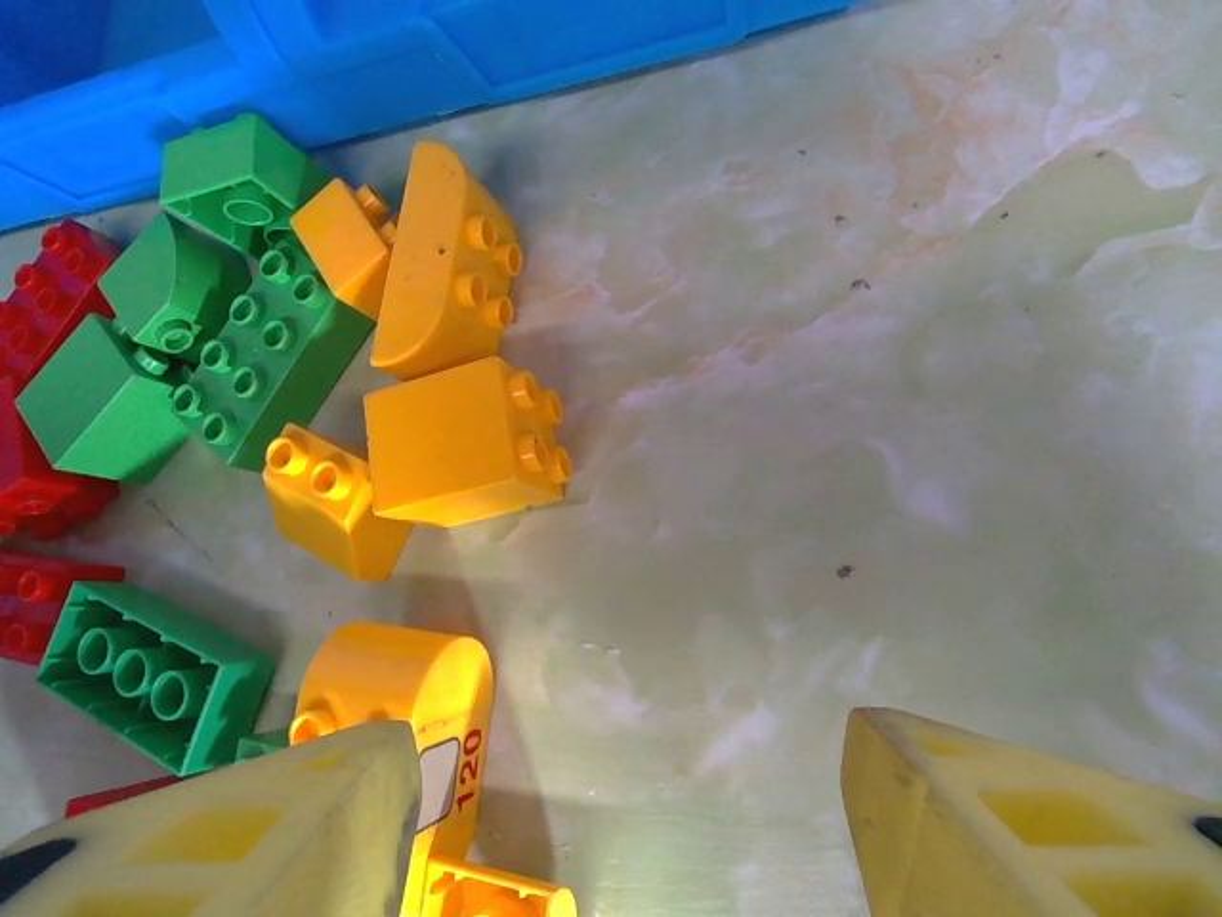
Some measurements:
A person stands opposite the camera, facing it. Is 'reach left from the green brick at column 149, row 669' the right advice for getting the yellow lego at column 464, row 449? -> yes
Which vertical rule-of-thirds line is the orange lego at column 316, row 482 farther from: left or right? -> right
